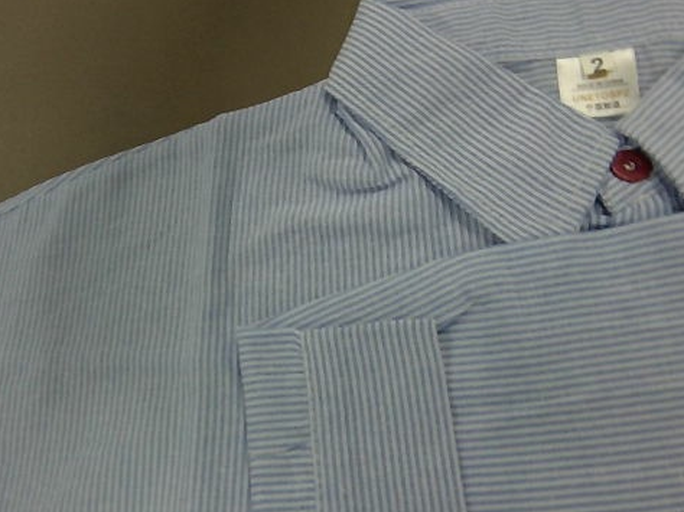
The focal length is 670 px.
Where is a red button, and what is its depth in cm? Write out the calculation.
Location: (632, 166)
Edges: (611, 165), (651, 165)
Size in the image = 651 − 611 = 40 px
Real size ≈ 1.3 cm
Depth = focal length × real size / size in the image = 670 × 1.3 / 40 = 21.8 cm
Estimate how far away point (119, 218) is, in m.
0.264
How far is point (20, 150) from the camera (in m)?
0.291
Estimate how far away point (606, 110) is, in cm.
23.3
